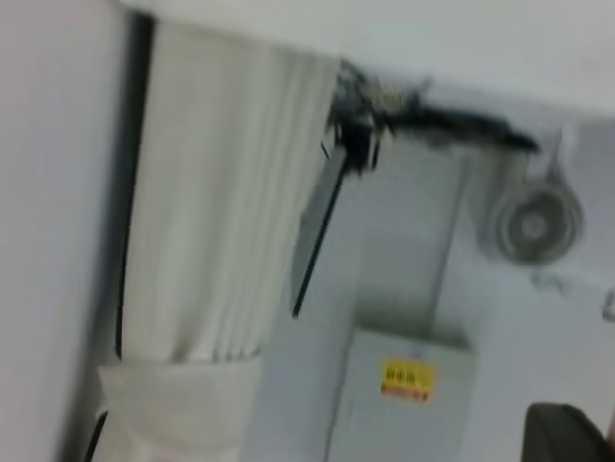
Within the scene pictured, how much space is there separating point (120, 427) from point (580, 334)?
8.451 ft

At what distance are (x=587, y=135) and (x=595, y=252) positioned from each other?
43.0 cm

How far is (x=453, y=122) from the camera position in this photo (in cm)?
164.2

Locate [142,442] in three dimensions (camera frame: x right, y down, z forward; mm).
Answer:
(-175, 225, 811)

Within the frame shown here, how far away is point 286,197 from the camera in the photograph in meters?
0.84

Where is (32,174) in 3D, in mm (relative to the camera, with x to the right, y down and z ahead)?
(-210, -43, 591)

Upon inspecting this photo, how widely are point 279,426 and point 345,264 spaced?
739 mm

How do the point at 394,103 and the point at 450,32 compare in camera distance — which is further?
the point at 394,103

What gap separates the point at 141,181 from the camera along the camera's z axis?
2.610ft

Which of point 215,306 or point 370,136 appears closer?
point 215,306

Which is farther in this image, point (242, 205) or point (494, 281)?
point (494, 281)

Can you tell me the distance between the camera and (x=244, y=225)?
80.0cm

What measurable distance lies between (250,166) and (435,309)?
7.932ft

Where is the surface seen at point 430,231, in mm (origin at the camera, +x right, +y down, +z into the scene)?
(502, 0, 3113)

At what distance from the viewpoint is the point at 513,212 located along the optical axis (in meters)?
2.77

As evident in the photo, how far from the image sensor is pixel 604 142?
280.7 cm

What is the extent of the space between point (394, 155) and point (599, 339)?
1.09 m

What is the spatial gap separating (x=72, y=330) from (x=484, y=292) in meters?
2.53

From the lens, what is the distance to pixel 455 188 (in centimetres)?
308.2

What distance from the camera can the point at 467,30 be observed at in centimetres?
48.1

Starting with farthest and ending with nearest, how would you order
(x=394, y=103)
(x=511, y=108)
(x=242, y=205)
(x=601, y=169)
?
(x=601, y=169)
(x=394, y=103)
(x=511, y=108)
(x=242, y=205)

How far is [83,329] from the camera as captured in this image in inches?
30.90

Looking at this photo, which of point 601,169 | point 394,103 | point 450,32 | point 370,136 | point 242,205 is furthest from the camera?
point 601,169
